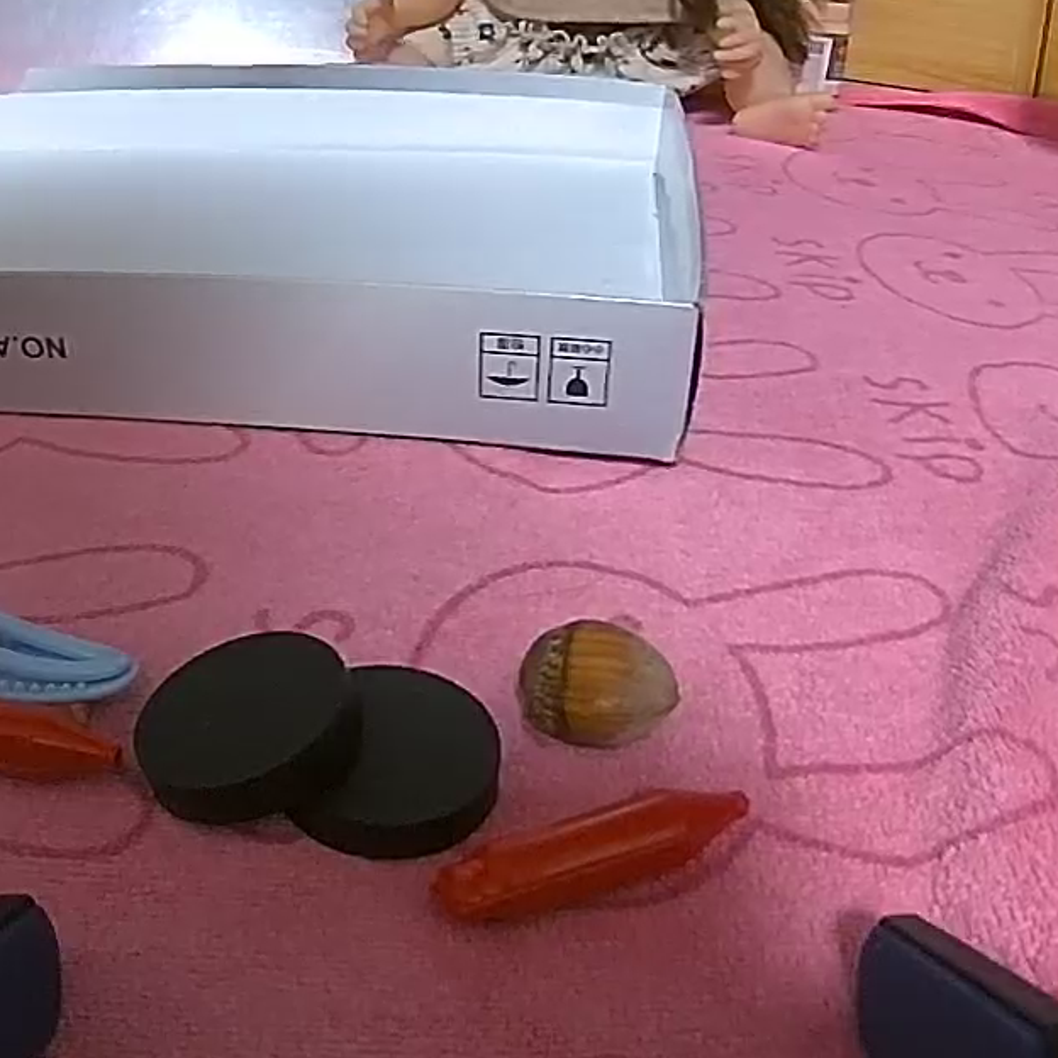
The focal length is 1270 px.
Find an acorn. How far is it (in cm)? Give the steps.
Position in the image: (601, 685)
Opposite edges: (519, 683), (677, 683)
Span in the image = 677 - 519 = 158 px
Actual span ≈ 2.4 cm
Depth = focal length · actual span / span in the image = 1270 · 2.4 / 158 = 19.3 cm
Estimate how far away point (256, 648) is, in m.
0.190
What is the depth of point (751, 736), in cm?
19.6
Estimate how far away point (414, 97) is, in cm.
43.0
